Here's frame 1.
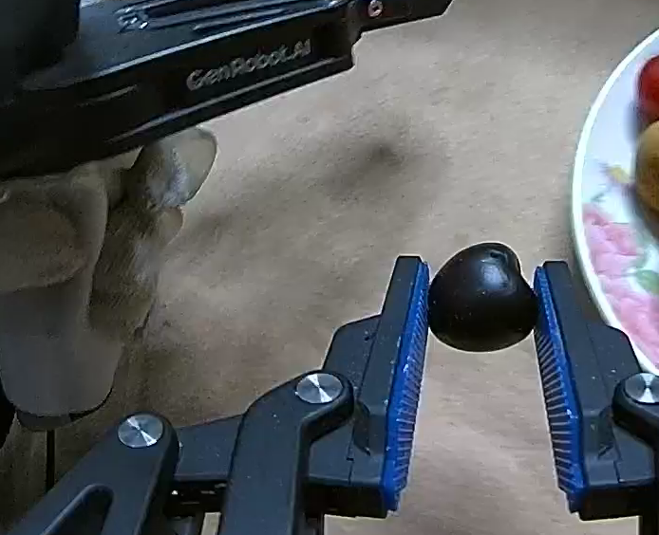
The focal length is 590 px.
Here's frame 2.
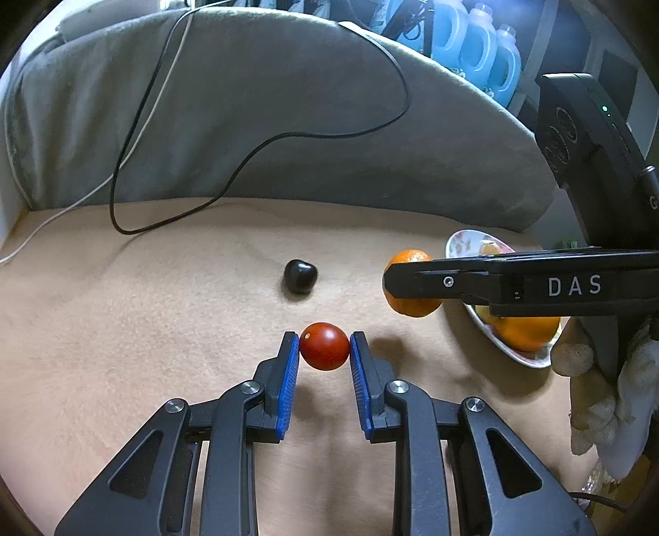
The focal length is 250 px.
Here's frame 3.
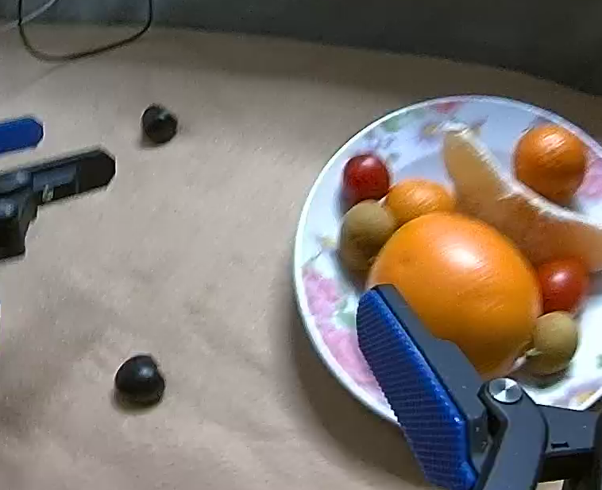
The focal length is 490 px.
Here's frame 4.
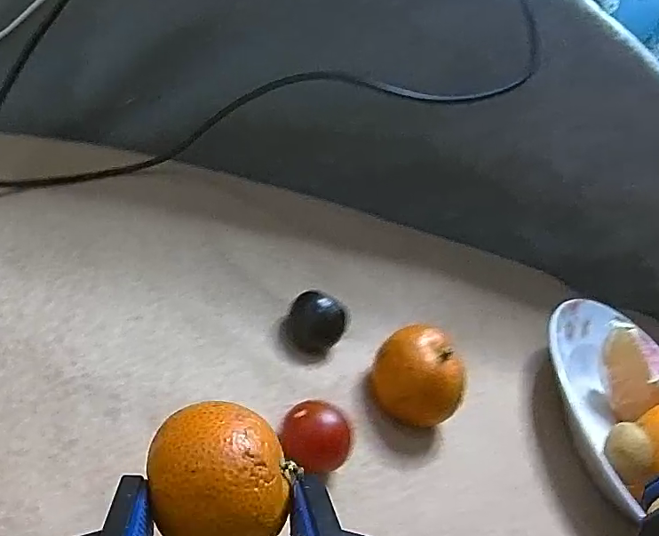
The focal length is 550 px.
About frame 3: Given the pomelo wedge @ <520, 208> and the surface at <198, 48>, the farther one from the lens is the surface at <198, 48>.
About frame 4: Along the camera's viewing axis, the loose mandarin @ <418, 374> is two hundred five millimetres out.
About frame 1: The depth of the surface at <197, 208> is three hundred one millimetres.
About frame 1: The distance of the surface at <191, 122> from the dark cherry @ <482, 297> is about seventy-four millimetres.
